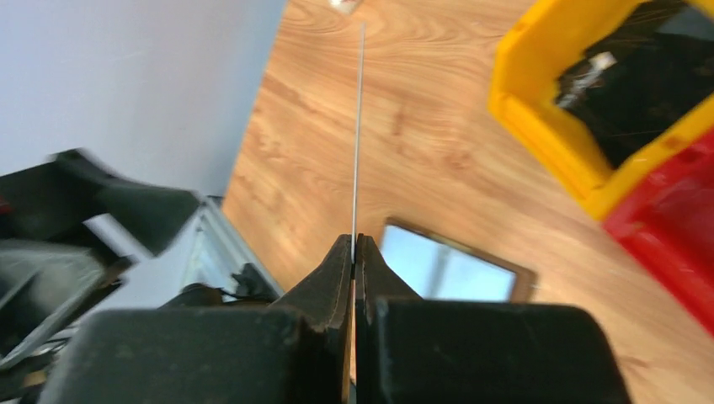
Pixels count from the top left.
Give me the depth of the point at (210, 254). 27.1 in
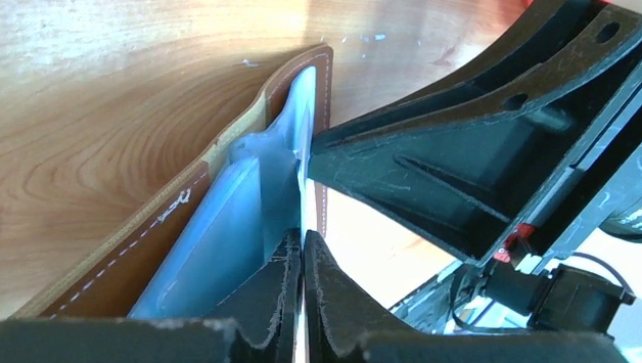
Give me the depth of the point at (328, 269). 4.1 in
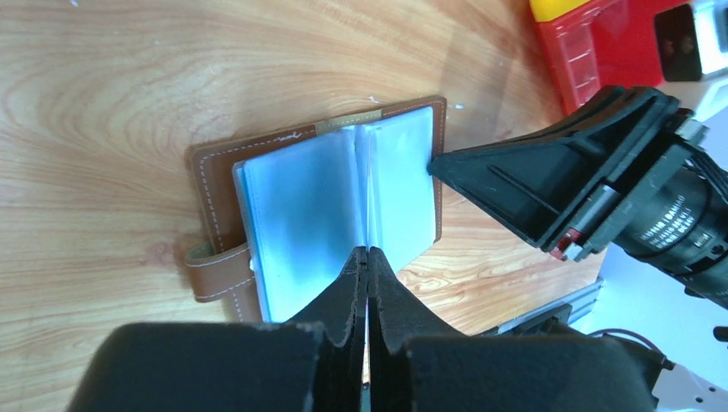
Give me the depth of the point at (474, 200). 8.8 in
